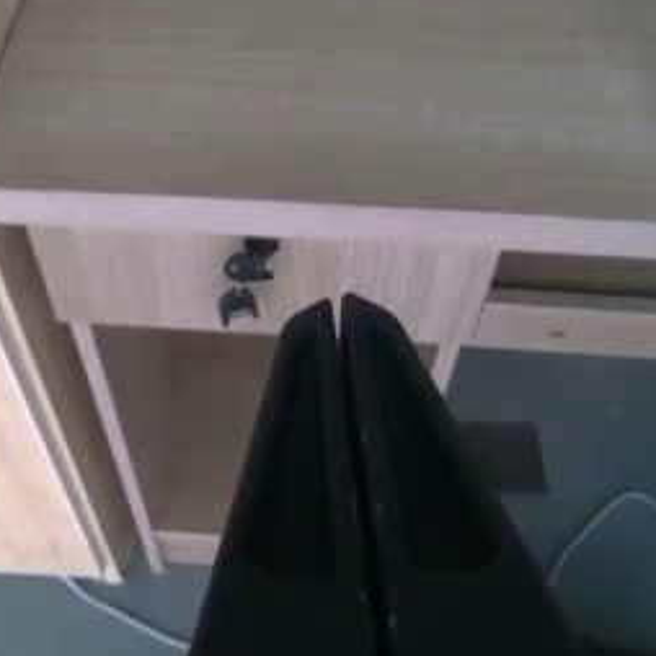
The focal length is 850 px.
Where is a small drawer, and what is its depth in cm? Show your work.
Position in the image: (130, 280)
Endpoints: (45, 274), (483, 296)
Size in pixels = √((483 - 45)² + (296 - 274)²) = 439 px
True size ≈ 27.3 cm
Distance from the camera = focal length · true size / size in pixels = 850 · 27.3 / 439 = 52.9 cm
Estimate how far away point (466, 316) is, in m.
0.535
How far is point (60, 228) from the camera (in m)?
0.494
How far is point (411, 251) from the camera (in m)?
0.487
